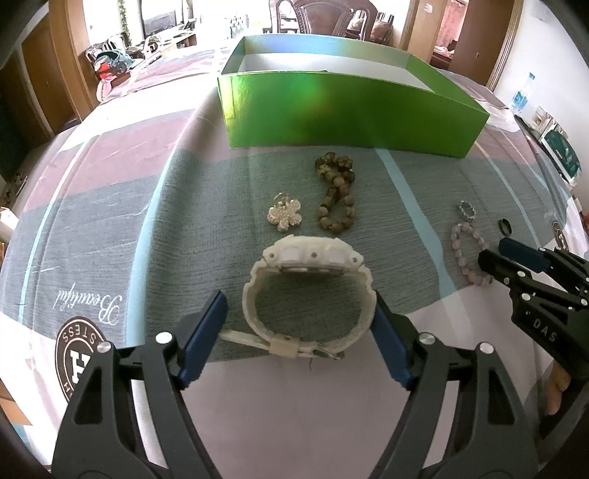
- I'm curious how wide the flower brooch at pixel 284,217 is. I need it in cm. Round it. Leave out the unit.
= 2
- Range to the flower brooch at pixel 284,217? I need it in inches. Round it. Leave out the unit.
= 6
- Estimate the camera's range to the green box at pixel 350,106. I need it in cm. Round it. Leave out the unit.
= 16
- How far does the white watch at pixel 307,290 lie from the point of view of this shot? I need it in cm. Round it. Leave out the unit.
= 13
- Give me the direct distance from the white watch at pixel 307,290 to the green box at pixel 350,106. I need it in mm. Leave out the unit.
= 147
